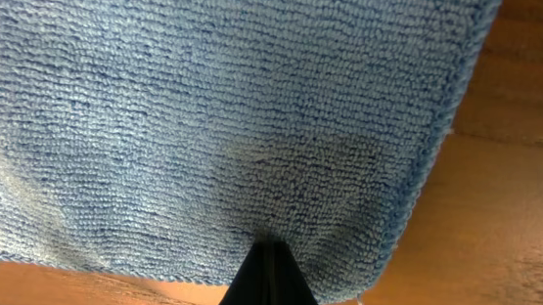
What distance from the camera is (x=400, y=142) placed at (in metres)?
0.079

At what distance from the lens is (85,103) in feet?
0.256

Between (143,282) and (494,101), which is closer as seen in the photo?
(494,101)

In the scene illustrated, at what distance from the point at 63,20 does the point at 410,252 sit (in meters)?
0.109

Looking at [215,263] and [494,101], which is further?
[215,263]

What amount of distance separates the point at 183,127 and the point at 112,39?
0.026 meters

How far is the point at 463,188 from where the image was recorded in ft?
0.277

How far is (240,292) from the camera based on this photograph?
0.064 m

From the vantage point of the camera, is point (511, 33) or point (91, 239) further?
point (91, 239)

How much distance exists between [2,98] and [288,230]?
0.081 metres

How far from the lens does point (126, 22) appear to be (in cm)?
7.1

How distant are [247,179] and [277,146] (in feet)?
0.041

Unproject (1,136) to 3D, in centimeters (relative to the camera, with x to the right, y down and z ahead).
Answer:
(-7.1, -0.4, 8.1)

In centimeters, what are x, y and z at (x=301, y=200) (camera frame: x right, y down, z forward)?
(0.8, 1.3, 8.7)

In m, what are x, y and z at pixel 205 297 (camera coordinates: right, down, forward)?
(-0.022, 0.048, 0.104)

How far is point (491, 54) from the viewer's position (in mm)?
72

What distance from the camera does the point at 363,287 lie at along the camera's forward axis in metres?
0.096

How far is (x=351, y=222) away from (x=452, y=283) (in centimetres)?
4.0

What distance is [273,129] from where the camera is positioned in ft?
0.259

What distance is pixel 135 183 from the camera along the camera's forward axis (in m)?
0.086

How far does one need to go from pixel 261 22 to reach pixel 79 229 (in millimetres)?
78
